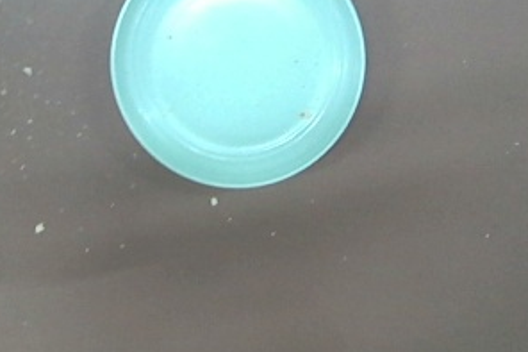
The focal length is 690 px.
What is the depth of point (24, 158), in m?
0.58
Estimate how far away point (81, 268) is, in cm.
60.0
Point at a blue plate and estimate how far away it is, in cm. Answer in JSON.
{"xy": [238, 38], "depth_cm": 55.5}
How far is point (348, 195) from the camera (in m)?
0.59
